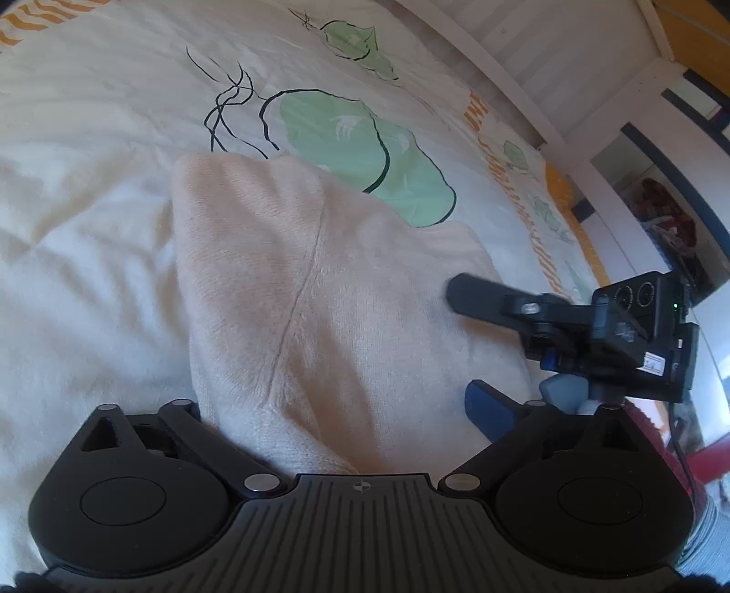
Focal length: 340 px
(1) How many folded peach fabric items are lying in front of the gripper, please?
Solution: Just one
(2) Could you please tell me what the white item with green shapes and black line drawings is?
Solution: A bedsheet or bedcover
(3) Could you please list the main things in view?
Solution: A folded pale peach cloth item lies on a patterned bedsheet, with a black gripper in front and white furniture in the background.
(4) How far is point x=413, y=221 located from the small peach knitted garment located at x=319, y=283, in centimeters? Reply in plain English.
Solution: The small peach knitted garment located at x=319, y=283 lies at a distance from point x=413, y=221 of about 17.7 cm.
